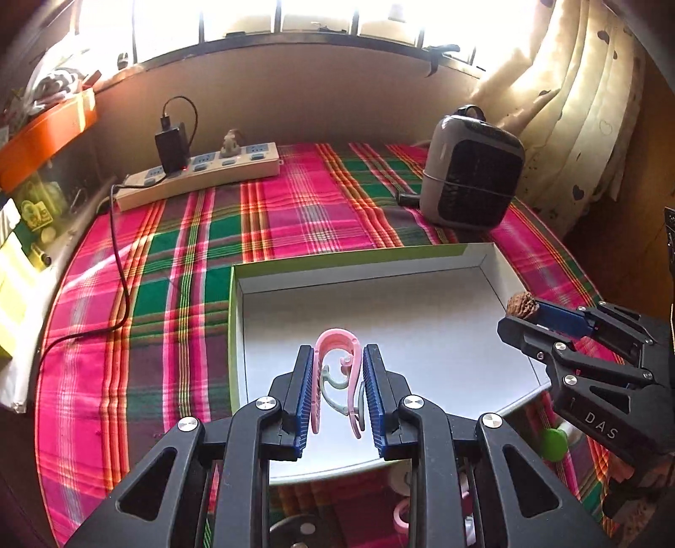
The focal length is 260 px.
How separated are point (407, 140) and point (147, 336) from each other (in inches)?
22.29

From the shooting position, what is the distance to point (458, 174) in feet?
0.748

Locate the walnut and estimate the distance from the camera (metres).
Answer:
[523, 304], 0.135 metres

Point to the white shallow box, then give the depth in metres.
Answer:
(485, 261), 0.237 metres

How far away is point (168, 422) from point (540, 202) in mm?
925

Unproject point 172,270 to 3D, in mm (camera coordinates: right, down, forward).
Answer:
(-159, -15, 214)

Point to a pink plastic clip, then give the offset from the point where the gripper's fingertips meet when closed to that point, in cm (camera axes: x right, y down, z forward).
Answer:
(336,342), offset (0.0, -1.0, -1.4)

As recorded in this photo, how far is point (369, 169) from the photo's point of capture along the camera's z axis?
36.8 centimetres

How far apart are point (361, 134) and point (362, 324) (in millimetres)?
429

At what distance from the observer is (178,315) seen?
18.6 cm

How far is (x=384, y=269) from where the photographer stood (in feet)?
0.715

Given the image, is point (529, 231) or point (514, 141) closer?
point (514, 141)

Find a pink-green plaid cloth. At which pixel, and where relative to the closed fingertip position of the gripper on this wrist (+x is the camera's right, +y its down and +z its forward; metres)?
(295, 211), offset (-0.046, -0.119, 0.149)

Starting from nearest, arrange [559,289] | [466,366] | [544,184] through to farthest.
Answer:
[466,366] < [559,289] < [544,184]

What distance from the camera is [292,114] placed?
40.3 centimetres

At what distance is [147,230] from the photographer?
0.250 meters

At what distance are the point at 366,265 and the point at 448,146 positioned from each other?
14.8 centimetres

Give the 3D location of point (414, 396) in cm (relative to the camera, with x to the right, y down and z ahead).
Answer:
(2.6, 3.7, 7.8)

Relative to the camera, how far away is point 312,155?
1.260 ft

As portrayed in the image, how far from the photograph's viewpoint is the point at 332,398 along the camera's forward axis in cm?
10.4

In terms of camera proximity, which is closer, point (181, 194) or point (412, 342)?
point (412, 342)

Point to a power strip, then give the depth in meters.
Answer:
(198,173), 0.290 meters
